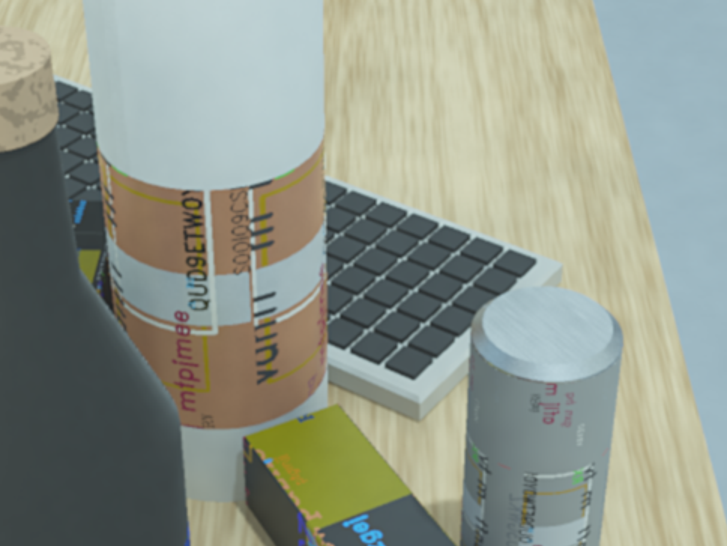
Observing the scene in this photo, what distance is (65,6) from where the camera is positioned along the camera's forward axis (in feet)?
3.515

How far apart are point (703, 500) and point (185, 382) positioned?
0.223m

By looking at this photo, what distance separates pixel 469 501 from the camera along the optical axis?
1.986ft

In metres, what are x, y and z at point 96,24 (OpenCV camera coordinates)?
(-0.095, -0.088, 0.583)

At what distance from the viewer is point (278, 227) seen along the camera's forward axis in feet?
2.040

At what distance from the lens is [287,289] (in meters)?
0.641

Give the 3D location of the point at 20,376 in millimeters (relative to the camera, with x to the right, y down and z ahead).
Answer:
(-84, 25, 403)

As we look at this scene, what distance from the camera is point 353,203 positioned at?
84.8 centimetres

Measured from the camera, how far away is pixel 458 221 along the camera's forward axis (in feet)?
2.837

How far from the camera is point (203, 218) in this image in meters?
0.608

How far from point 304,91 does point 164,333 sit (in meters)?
0.115

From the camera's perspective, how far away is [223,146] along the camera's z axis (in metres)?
0.591

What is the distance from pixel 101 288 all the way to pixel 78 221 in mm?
49

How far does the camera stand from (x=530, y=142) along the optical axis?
3.057ft

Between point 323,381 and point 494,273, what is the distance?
0.137 m

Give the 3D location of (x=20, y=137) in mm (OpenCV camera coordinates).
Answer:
(-78, -31, 374)
